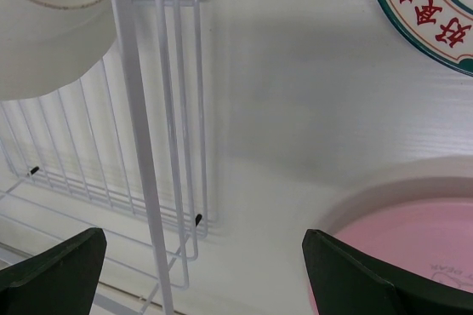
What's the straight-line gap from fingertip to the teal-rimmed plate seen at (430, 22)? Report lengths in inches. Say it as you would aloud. Six inches.
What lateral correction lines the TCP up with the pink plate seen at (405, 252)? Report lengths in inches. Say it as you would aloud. Six inches right.
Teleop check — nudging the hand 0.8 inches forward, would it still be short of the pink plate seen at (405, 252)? Yes.
